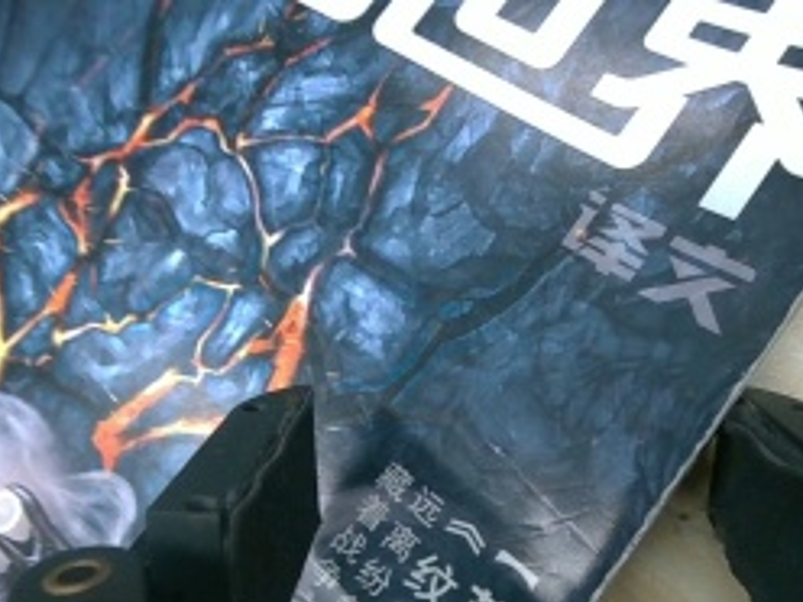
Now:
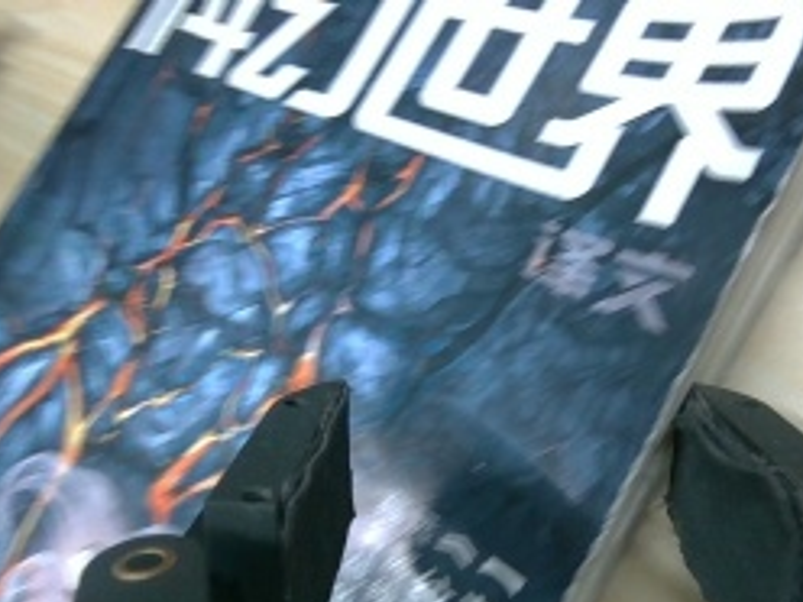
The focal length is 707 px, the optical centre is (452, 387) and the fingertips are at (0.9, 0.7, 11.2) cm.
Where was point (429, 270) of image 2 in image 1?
[451, 222]
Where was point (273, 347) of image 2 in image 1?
[256, 283]
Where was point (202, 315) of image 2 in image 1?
[167, 232]
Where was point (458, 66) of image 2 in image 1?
out of view
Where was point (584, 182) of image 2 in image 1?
[639, 153]
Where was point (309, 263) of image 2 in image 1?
[305, 191]
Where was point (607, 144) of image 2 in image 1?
[668, 113]
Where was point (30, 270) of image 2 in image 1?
out of view
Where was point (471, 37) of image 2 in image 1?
out of view
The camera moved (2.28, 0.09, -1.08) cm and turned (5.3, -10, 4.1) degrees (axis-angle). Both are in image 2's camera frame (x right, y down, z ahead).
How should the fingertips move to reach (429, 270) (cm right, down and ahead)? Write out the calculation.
Same point in image 1: (451, 222)
Lens distortion: small
Without the rotation = (451, 222) rotated by (-5.3, 10, -4.1) degrees = (565, 284)
Parallax in x = 565 - 429 = 136 px
Pixels from centre = 565 - 452 = 113 px
Depth = (focal length * move right - pixels from centre * move ahead) / parallax = (707 * 2.28 - 113 * (-1.08)) / 136 = (1611.96 - (-122.04)) / 136 = 1734 / 136 = 12.8 cm
Right of the camera = (x - centre x) * depth / focal length = (429 - 452) * 12.8 / 707 = -0.4 cm
Down from the camera = (y - centre y) * depth / focal length = (270 - 387) * 12.8 / 707 = -2.1 cm
Offset = (right, down, depth) - fingertips = (-0.4, -2.1, 12.8) - (0.9, 0.7, 11.2) = (-1.3, -2.8, 1.6) cm
If I closed now, would that point be between the fingertips? no
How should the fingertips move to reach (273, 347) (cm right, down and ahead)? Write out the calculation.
Same point in image 1: (256, 283)
Lens distortion: small
Without the rotation = (256, 283) rotated by (-5.3, 10, -4.1) degrees = (381, 361)
Parallax in x = 381 - 273 = 108 px
Pixels from centre = 381 - 452 = -71 px
Depth = (focal length * move right - pixels from centre * move ahead) / parallax = (707 * 2.28 - (-71) * (-1.08)) / 108 = (1611.96 - 76.68) / 108 = 1535.28 / 108 = 14.2 cm
Right of the camera = (x - centre x) * depth / focal length = (273 - 452) * 14.2 / 707 = -3.6 cm
Down from the camera = (y - centre y) * depth / focal length = (347 - 387) * 14.2 / 707 = -0.8 cm
Offset = (right, down, depth) - fingertips = (-3.6, -0.8, 14.2) - (0.9, 0.7, 11.2) = (-4.5, -1.5, 3.0) cm
If I closed now, would that point be between the fingertips? no
